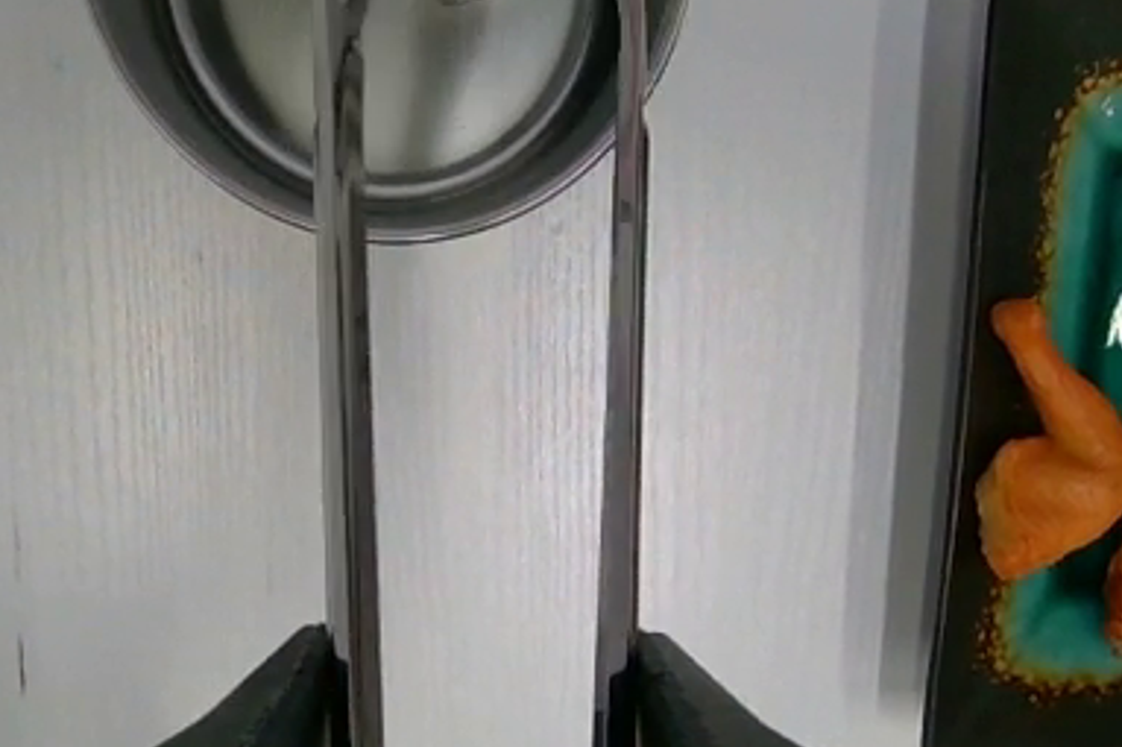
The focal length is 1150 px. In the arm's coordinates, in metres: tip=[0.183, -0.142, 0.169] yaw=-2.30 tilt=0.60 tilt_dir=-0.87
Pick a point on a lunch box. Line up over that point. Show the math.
Lunch box: pixel (194, 21)
Where the gripper would land: (440, 423)
Gap right in the picture ≈ -0.058 m
Gap up in the picture ≈ 0.098 m
Picture right, in the arm's axes = (cos(yaw), sin(yaw)) = (cos(-2.30), sin(-2.30)) = (-0.666, -0.746)
Picture up, in the arm's axes = (-sin(yaw), cos(yaw)) = (0.746, -0.666)
Move = gap right × picture right + gap up × picture up = -0.058 × (-0.666, -0.746) + 0.098 × (0.746, -0.666) = (0.112, -0.022) m
New position = tip + move = (0.183, -0.142) + (0.112, -0.022) = (0.295, -0.164) m
Length of the move = √(0.112² + (-0.022)²) = 0.114 m
Lined up before the move (within 0.02 m)? 0.114 ≥ 0.02, so no
